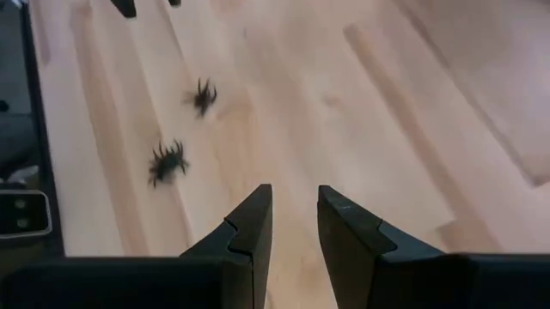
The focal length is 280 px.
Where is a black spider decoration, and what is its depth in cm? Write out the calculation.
Location: (168, 160)
Opposite edges: (159, 142), (170, 176)
Size in pixels = sqrt((170 - 159)**2 + (176 - 142)**2) = 36 px
Actual size ~ 3.3 cm
Distance from the camera = focal length * actual size / size in pixels = 280 * 3.3 / 36 = 25.7 cm
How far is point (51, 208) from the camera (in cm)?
27.6
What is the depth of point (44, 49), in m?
0.341
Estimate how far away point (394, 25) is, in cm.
20.0
